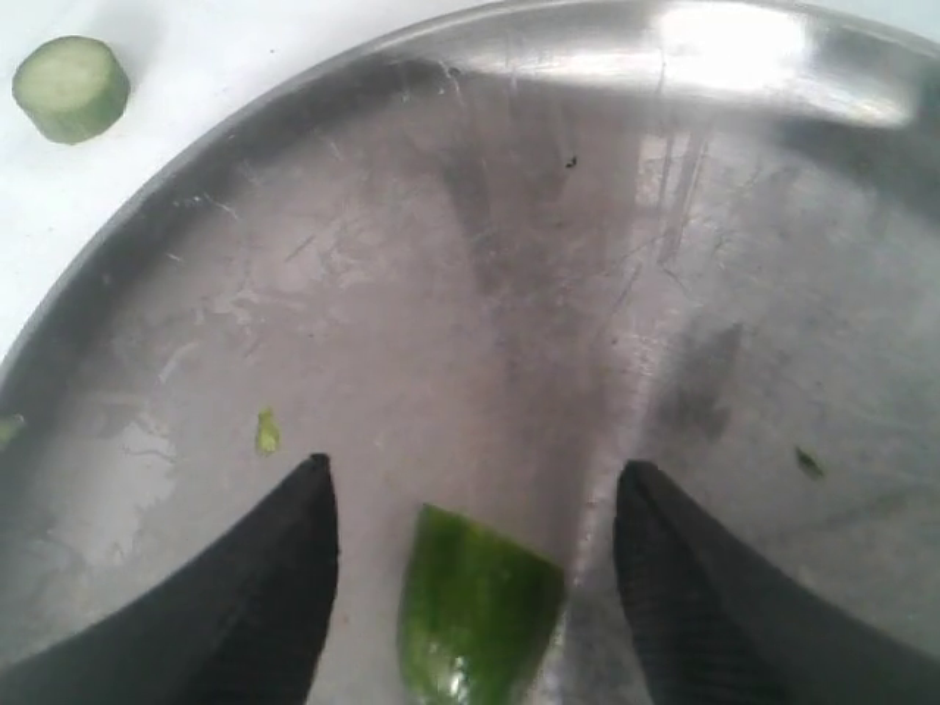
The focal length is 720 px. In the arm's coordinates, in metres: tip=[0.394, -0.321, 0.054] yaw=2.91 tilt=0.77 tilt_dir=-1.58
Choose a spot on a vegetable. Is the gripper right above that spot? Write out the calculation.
Vegetable: at (479, 611)
Where the gripper would land: (498, 525)
Offset right in the picture ≈ -0.004 m
Offset up in the picture ≈ -0.015 m
Picture right, in the arm's axes = (cos(yaw), sin(yaw)) = (cos(2.91), sin(2.91)) = (-0.973, 0.230)
Picture up, in the arm's axes = (-sin(yaw), cos(yaw)) = (-0.230, -0.973)
Move = offset right · picture right + offset up · picture up = -0.004 · (-0.973, 0.230) + (-0.015) · (-0.230, -0.973) = (0.007, 0.014) m
New position = tip + move = (0.394, -0.321) + (0.007, 0.014) = (0.401, -0.307) m
Length of the move = √(0.007² + 0.014²) = 0.016 m
Lined up (within 0.02 m)? 0.016 < 0.02, so yes
